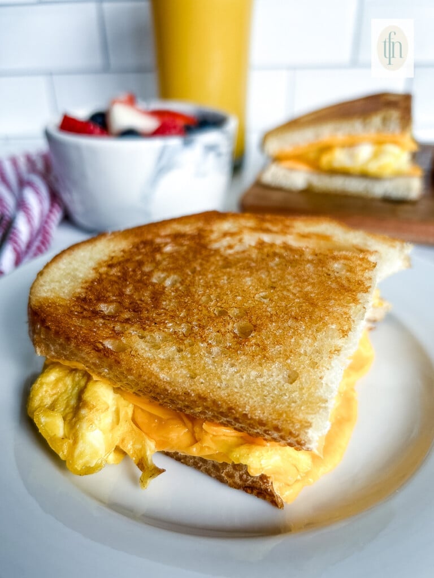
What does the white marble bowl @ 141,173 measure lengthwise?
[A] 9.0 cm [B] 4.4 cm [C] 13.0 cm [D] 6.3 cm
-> A
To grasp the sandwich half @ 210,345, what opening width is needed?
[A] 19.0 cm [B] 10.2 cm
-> B
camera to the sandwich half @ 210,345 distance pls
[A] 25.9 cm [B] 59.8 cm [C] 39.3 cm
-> A
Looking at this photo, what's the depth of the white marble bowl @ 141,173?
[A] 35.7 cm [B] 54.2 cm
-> A
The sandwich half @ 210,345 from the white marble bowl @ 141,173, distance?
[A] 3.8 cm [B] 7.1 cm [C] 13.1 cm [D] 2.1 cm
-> C
